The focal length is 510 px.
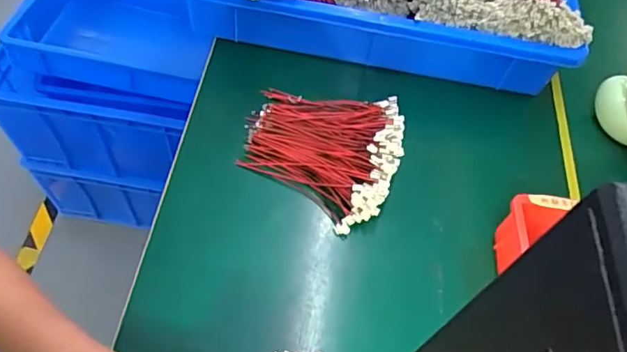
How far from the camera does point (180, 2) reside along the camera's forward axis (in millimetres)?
957

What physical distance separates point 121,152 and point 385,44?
2.230 feet

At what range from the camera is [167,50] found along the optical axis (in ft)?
3.08

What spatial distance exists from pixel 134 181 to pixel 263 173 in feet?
2.10

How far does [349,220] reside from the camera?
0.47 meters

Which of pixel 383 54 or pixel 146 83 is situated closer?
pixel 383 54

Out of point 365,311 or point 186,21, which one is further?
point 186,21

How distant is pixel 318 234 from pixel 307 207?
0.093 ft

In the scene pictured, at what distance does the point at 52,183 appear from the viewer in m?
1.16

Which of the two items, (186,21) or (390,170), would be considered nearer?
(390,170)

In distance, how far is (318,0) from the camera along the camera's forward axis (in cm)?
52.1

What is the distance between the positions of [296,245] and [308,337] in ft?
0.27

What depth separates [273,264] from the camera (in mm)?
446

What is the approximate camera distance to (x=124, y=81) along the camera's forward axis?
0.88 meters

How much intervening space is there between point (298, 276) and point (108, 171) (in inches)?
28.20

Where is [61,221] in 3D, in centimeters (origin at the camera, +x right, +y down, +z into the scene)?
(-60.0, 10.8, 122.0)

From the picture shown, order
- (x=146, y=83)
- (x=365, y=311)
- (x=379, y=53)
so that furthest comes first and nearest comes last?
(x=146, y=83)
(x=379, y=53)
(x=365, y=311)

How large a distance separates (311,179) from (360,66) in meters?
0.17

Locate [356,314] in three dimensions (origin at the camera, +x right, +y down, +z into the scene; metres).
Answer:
(0.036, 0.114, 0.425)

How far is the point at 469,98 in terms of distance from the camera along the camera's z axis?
594mm

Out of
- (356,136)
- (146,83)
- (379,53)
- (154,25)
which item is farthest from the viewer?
(154,25)

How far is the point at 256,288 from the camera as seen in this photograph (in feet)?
1.42

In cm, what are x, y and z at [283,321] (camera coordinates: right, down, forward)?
(-2.4, 11.9, 41.8)
